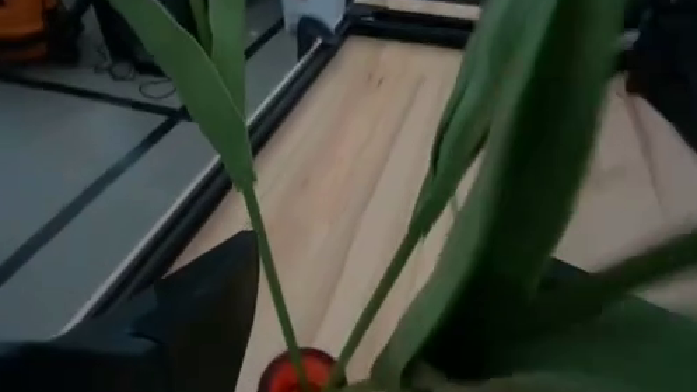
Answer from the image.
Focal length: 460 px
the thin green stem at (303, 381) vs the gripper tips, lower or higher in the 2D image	lower
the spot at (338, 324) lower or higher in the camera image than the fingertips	lower
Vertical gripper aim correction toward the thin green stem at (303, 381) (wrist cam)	down
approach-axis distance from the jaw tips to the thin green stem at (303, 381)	4.5 centimetres
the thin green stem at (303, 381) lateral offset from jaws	2.3 centimetres to the left
